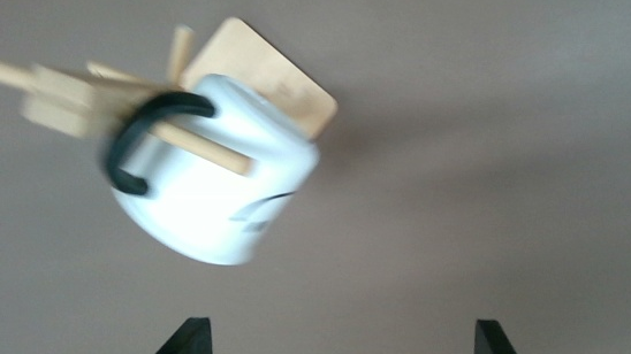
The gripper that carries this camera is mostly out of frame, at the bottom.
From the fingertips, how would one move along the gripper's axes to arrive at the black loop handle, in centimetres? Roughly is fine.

Left by 9cm, up by 9cm and forward by 7cm

